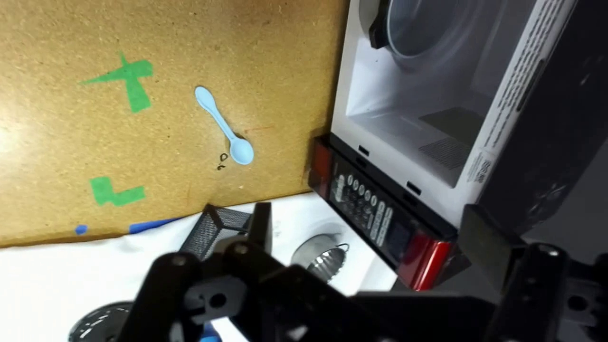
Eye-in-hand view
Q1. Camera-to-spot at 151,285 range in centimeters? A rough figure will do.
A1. Somewhere near 10cm.

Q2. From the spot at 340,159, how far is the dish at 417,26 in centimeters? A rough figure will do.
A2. Approximately 21cm.

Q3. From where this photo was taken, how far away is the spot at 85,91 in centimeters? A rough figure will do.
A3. It's roughly 37cm from the lens.

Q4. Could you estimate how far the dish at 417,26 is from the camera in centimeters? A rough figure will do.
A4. Looks like 45cm.

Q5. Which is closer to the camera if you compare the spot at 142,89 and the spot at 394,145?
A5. The spot at 142,89, by the look of it.

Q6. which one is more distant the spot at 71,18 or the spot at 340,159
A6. That would be the spot at 340,159.

